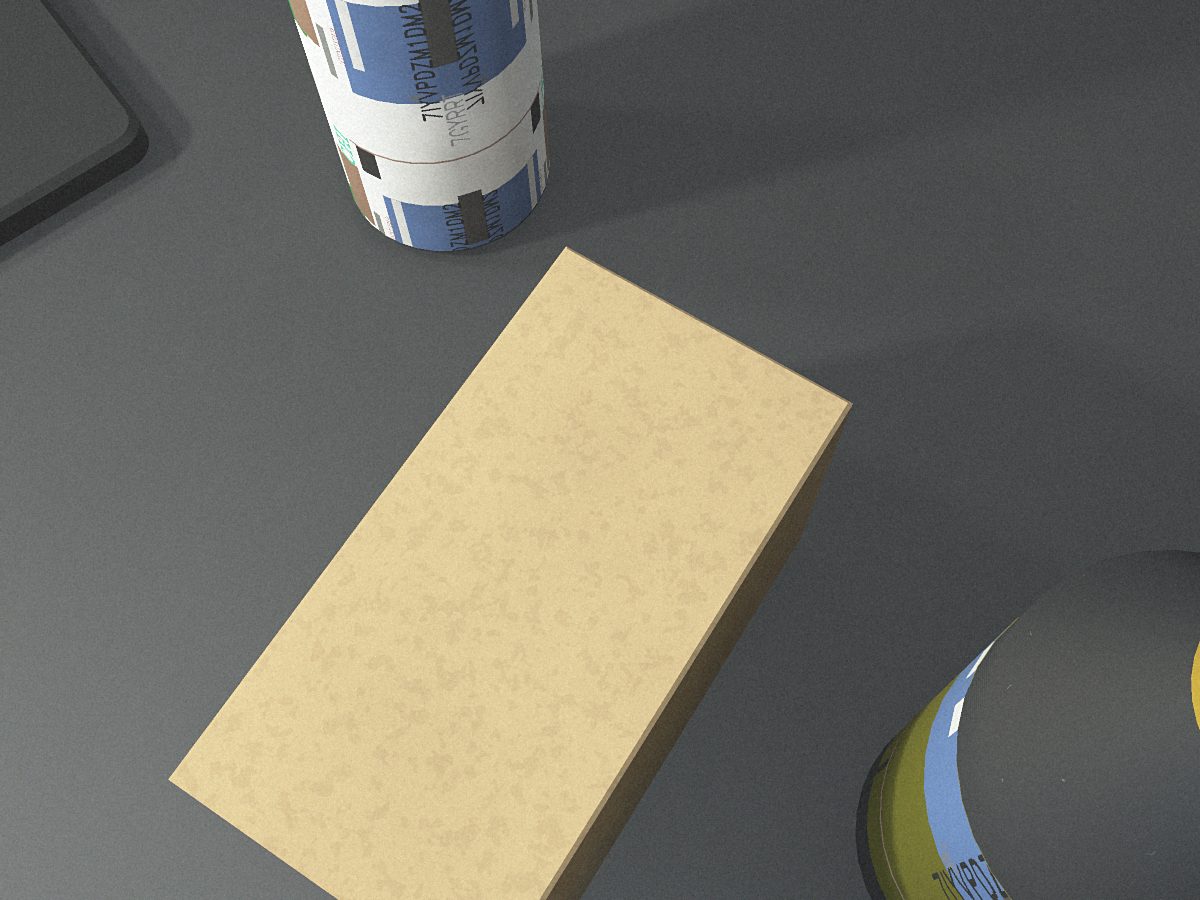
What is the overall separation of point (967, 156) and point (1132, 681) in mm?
217

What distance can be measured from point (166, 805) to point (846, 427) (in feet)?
0.589

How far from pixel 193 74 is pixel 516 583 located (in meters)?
0.213

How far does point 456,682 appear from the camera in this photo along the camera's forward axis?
0.724 ft

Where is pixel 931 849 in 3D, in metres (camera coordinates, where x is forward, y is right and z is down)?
(0.221, 0.055, 0.067)

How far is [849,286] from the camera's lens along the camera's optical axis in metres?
0.338

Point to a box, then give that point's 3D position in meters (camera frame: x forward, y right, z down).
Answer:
[526,607], at (0.225, -0.013, 0.027)

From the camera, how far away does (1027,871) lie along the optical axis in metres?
0.180

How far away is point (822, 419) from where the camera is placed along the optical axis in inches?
9.38

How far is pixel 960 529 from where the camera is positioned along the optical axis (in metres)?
0.312

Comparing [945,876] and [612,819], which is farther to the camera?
[612,819]

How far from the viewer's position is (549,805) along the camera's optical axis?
0.698 feet

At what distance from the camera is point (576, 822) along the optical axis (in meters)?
0.212

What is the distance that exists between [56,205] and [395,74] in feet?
0.405

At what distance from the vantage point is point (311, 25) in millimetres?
270

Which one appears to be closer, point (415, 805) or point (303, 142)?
point (415, 805)

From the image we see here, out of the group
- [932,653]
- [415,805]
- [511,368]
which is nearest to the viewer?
[415,805]

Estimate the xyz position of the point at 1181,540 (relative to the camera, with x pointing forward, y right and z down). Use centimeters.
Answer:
(31.1, 13.7, 2.1)
